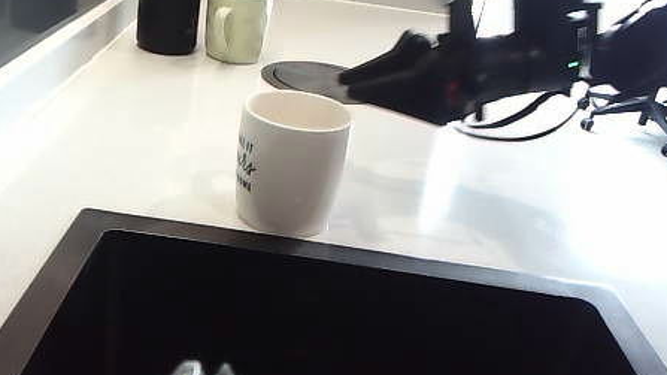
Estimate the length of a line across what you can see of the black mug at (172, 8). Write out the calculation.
Actual size: about 8.0 cm
Opposite edges: (137, 6), (198, 11)
Size in the image = sqrt((198 - 137)^2 + (11 - 6)^2) = 61 px
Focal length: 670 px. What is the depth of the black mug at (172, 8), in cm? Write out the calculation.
Depth = focal length * actual size / size in the image = 670 * 8.0 / 61 = 87.9 cm
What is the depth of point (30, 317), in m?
0.39
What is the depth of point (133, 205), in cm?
53.9
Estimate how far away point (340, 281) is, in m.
0.48
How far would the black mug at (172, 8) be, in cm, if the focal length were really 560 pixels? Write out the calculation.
Depth = focal length * actual size / size in the image = 560 * 8.0 / 61 = 73.4 cm
